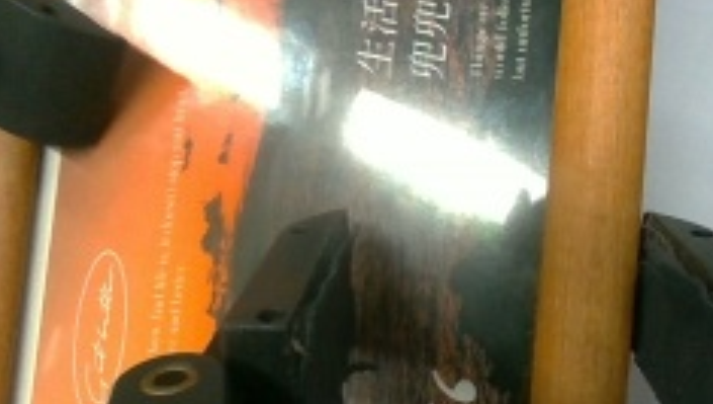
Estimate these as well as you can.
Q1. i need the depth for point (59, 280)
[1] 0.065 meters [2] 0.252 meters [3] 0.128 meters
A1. [3]

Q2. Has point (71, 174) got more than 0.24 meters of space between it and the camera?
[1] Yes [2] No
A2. [2]

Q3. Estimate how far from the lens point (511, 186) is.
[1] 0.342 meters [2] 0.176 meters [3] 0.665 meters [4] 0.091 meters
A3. [4]

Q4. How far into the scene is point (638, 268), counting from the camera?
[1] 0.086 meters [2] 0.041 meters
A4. [1]

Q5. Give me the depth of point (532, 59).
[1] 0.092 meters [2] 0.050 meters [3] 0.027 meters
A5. [1]

